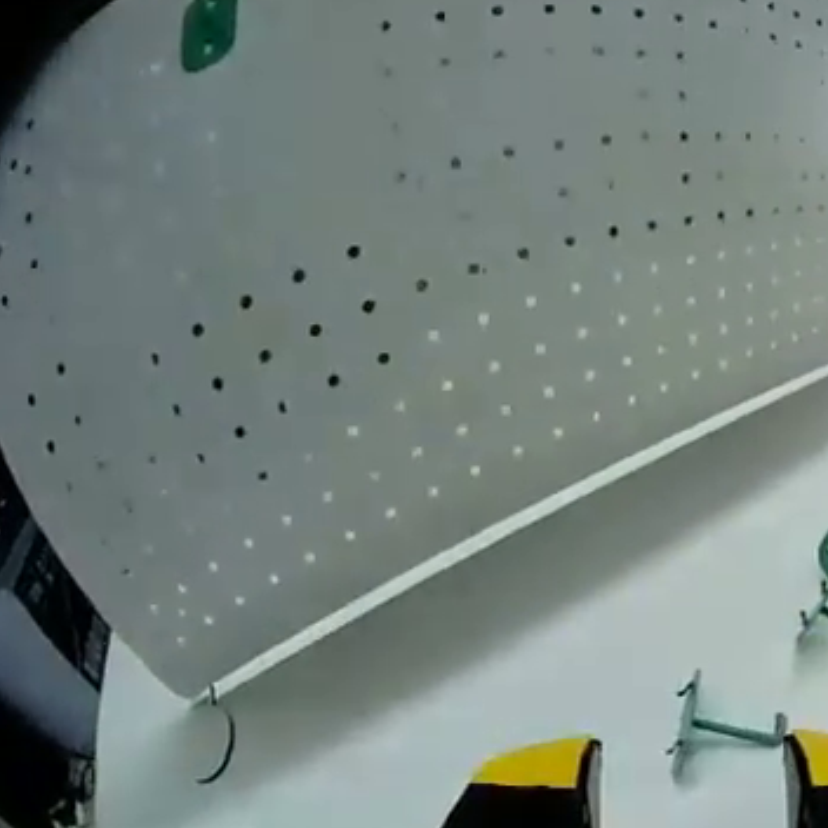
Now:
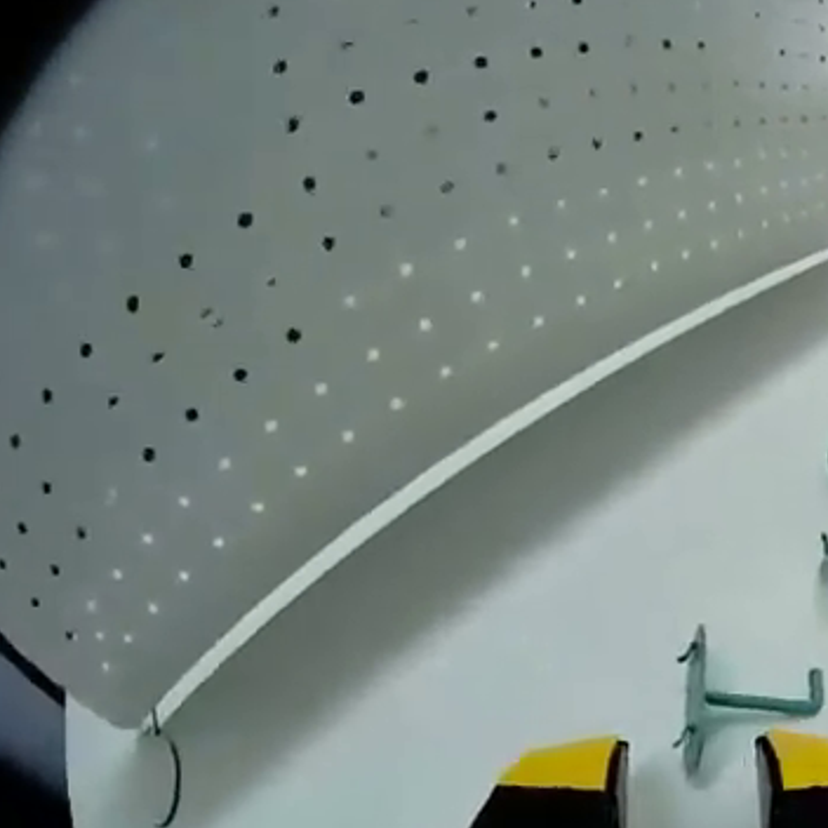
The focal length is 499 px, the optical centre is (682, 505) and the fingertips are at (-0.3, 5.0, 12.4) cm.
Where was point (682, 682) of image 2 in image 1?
[679, 711]
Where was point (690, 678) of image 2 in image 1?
[685, 708]
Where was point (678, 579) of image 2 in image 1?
[682, 635]
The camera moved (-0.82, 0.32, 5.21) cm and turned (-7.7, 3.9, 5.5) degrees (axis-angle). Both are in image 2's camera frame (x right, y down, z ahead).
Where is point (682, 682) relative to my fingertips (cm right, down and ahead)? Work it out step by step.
In image 1: (679, 711)
Lens distortion: too large to triangulate
Estimated depth ≈ 15.0 cm
Right of the camera ≈ 0.0 cm
Down from the camera ≈ 5.6 cm
Offset = (right, down, depth) - fingertips = (0.0, 5.6, 15.0) - (-0.3, 5.0, 12.4) = (0.3, 0.6, 2.6) cm
Between the fingers? no
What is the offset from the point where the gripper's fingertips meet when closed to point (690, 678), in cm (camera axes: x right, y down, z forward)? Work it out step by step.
In image 1: (685, 708)
Lens distortion: too large to triangulate
Estimated depth ≈ 14.2 cm
Right of the camera ≈ 0.2 cm
Down from the camera ≈ 5.1 cm
Offset = (right, down, depth) - fingertips = (0.2, 5.1, 14.2) - (-0.3, 5.0, 12.4) = (0.5, 0.1, 1.8) cm
Between the fingers? no
